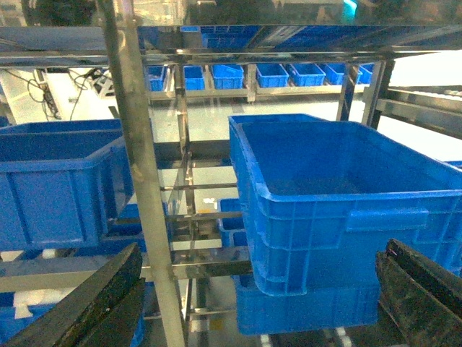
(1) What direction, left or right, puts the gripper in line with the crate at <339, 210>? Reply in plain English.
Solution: To center on the crate at <339, 210>, the arm must translate right.
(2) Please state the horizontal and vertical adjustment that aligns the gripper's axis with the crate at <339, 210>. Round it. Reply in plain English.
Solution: In gripper coordinates, pointing the fingers straight at the crate at <339, 210> calls for a shift of 12 cm to the right and 14 cm down.
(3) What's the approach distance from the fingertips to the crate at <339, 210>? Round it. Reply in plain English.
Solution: Counting only the direction the gripper points, the crate at <339, 210> is ahead of the jaw tips by 22 cm.
